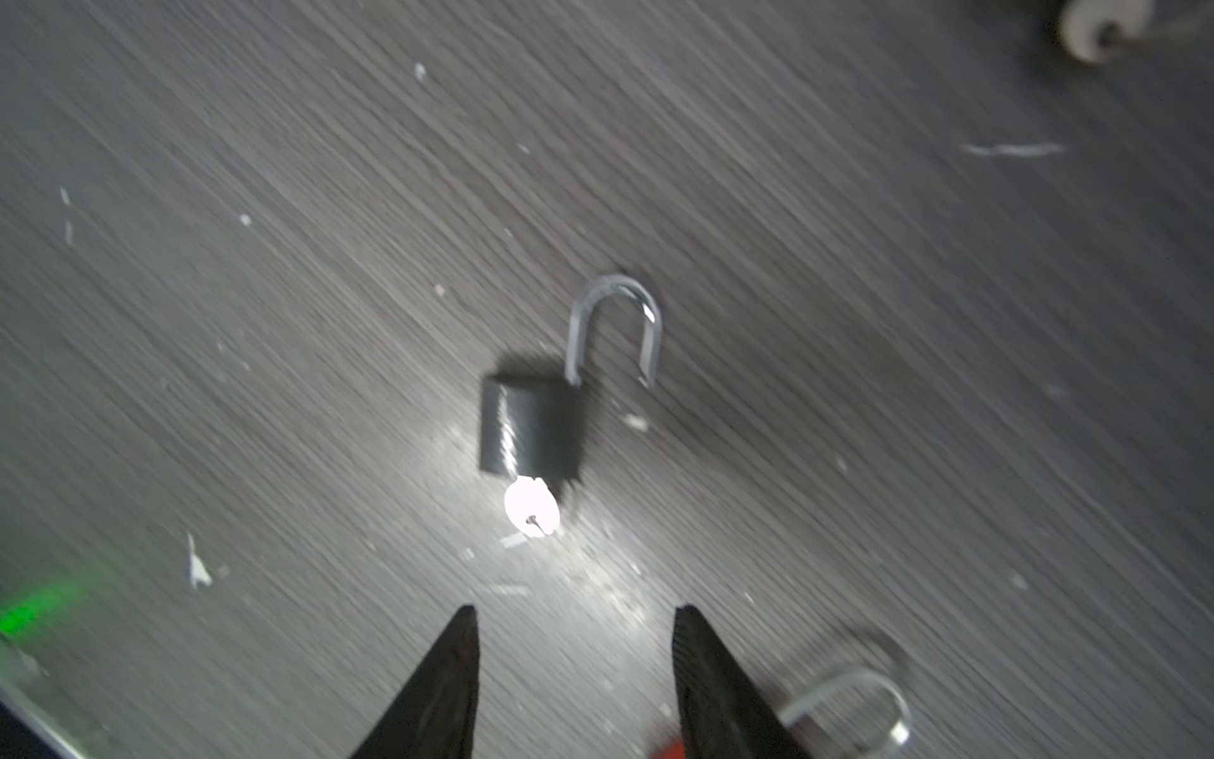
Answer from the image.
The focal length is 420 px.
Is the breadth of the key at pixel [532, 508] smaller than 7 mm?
No
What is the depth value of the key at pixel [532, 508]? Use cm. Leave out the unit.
14
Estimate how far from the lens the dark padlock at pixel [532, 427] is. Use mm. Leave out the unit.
129
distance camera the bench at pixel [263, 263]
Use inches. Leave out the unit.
6
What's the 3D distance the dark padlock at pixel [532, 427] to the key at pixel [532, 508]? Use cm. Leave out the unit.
3
